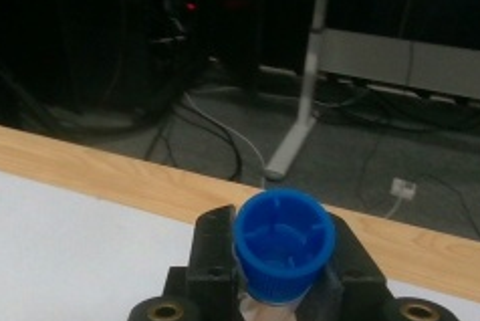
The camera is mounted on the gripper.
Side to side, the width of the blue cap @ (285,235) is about 18mm.
